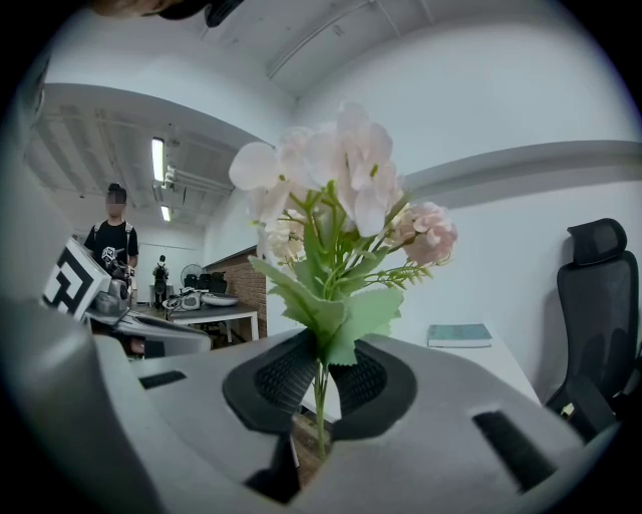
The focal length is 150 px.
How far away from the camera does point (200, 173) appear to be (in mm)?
2355

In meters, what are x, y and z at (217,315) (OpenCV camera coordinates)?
(-0.920, 0.552, 1.110)

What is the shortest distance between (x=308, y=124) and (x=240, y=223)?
5.198 ft

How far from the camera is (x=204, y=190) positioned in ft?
8.414

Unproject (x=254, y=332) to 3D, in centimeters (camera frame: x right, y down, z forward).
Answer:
(-68.4, 80.7, 134.2)

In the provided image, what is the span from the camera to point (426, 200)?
64.0cm

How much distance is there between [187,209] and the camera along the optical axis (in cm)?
349.3

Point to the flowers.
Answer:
(337, 191)

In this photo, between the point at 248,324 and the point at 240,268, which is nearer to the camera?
the point at 248,324

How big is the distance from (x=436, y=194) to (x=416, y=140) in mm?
275

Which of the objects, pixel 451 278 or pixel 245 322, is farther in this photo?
pixel 245 322

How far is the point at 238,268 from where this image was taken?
226.4 cm

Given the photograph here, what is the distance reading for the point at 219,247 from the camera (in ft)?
9.316

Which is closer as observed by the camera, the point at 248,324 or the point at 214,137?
the point at 214,137

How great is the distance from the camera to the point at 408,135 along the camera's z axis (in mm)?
556

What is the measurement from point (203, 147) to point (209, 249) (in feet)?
9.486

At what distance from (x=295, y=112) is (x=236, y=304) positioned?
89.77 inches

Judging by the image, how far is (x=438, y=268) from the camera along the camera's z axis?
594 millimetres
